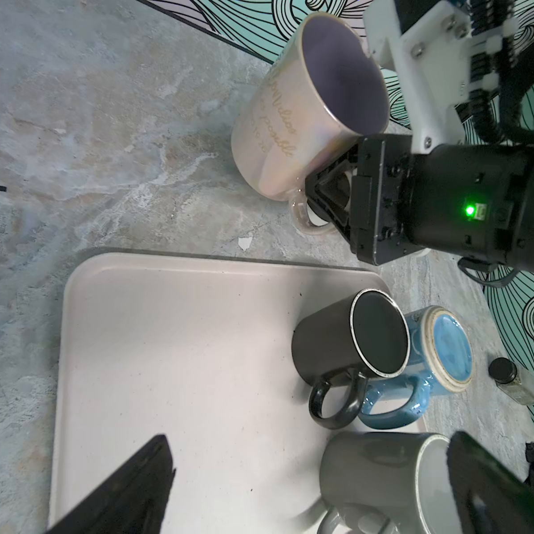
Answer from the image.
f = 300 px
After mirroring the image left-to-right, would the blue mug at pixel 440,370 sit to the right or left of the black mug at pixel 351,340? left
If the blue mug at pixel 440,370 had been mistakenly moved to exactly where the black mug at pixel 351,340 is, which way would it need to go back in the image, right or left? right
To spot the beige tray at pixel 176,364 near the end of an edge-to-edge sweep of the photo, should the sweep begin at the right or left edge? right
